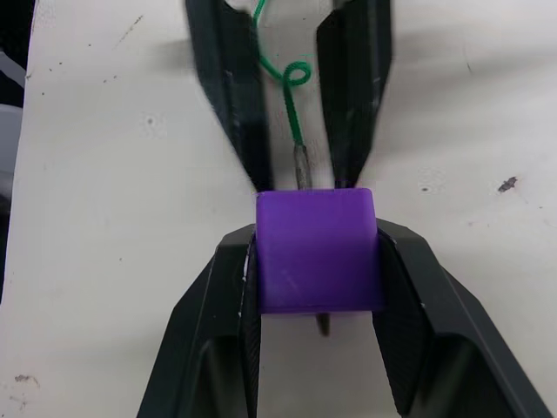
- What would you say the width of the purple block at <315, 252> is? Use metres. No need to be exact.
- 0.03 m.
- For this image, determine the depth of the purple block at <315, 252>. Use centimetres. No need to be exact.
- 8 cm.
